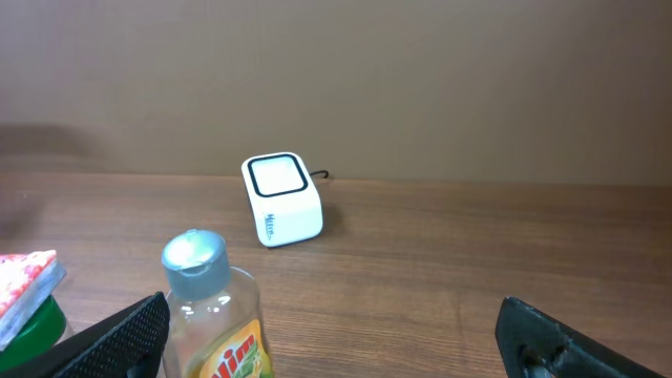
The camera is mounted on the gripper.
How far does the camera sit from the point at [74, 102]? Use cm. 65.9 cm.
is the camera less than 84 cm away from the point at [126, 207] Yes.
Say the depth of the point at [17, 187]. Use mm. 667 mm.
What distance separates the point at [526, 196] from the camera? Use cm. 54.9 cm.
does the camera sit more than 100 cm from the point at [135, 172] No.
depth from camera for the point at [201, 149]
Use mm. 663 mm.
